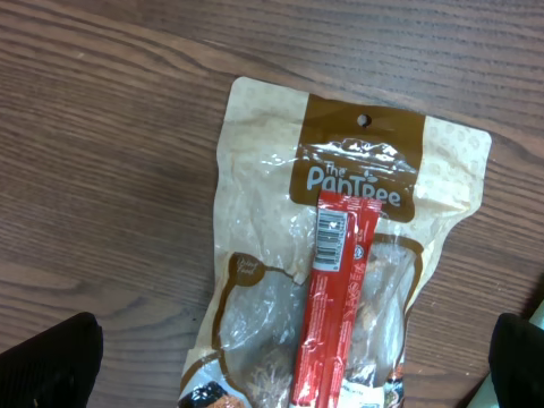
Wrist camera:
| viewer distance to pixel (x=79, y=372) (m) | 0.09 |
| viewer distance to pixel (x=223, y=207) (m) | 0.22 |
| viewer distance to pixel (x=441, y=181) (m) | 0.20 |
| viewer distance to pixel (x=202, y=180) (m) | 0.23 |
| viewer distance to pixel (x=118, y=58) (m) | 0.22 |
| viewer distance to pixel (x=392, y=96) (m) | 0.21 |
